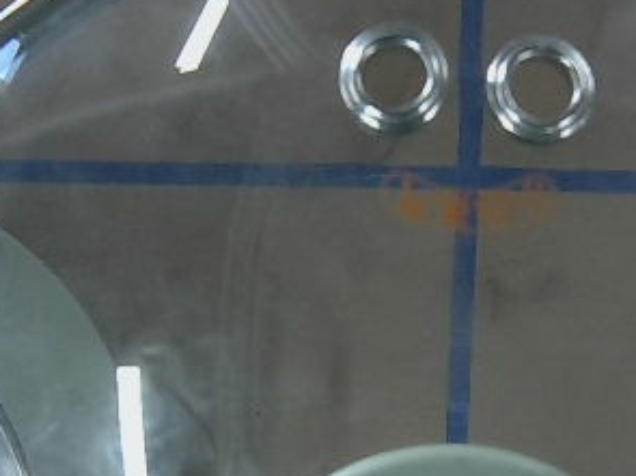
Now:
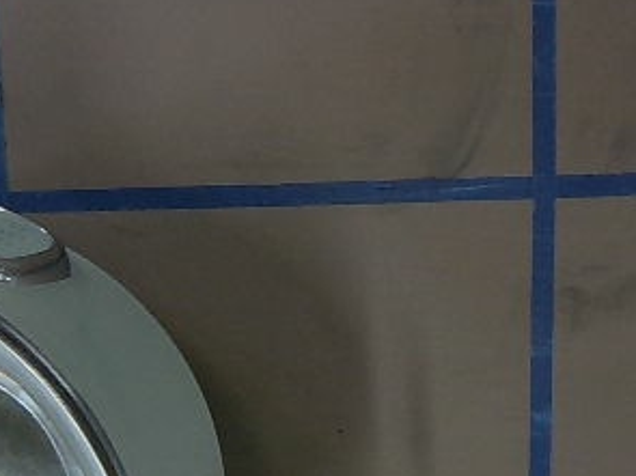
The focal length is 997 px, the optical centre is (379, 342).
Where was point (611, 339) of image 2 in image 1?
[528, 332]
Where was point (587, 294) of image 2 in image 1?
[507, 286]
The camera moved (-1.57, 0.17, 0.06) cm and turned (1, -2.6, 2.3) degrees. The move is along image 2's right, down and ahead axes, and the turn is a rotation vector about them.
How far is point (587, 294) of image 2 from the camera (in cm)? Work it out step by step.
Same point in image 1: (507, 286)
Lens distortion: small
With the camera's turn undone = (507, 286) rotated by (-1, 2.6, -2.3) degrees = (551, 297)
Parallax in x = 551 - 587 = -36 px
Pixels from centre = 551 - 379 = 172 px
Depth = (focal length × move right - pixels from centre × move ahead) / parallax = (997 × (-1.57) - 172 × 0.06) / (-36) = (-1565.29 - 10.32) / (-36) = -1575.61 / (-36) = 43.8 cm
